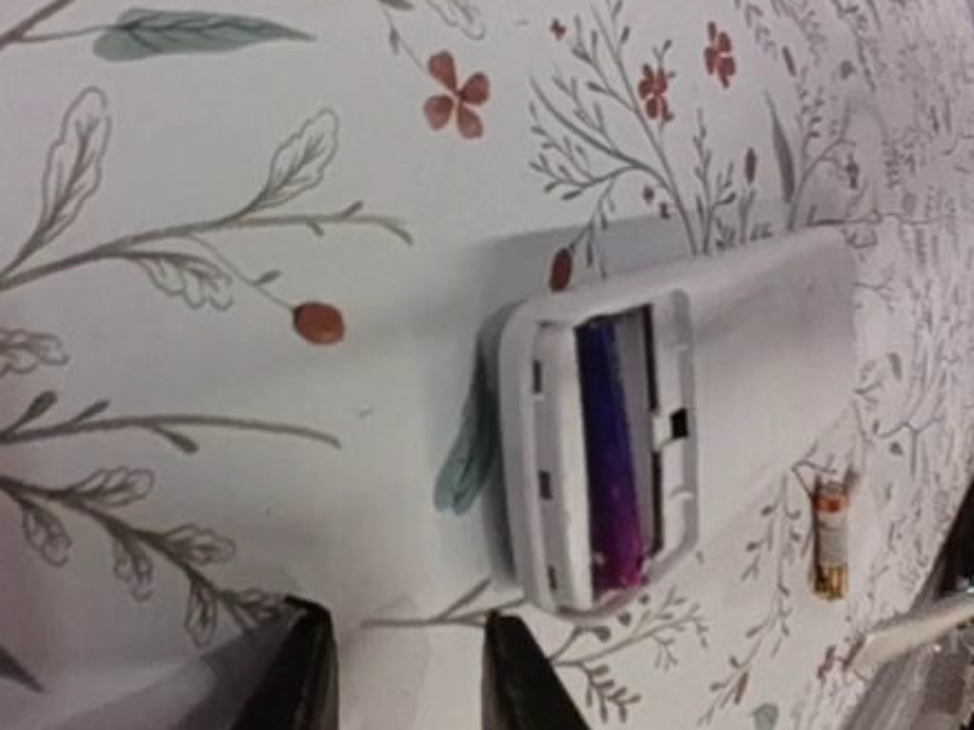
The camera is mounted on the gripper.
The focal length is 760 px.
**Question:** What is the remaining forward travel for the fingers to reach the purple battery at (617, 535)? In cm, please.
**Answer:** 1.8 centimeters.

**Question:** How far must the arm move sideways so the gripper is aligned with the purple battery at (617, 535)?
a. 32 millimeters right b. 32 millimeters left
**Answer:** a.

